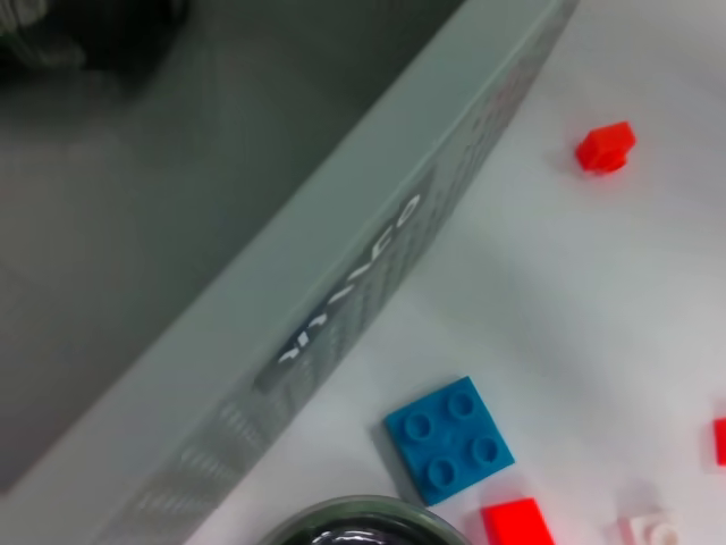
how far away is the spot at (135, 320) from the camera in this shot 0.235 meters
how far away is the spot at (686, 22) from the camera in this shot 0.296 meters
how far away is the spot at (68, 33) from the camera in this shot 0.227 meters
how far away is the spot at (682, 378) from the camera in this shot 0.244 meters
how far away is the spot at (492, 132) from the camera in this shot 0.205 meters
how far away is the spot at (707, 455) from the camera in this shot 0.236 meters
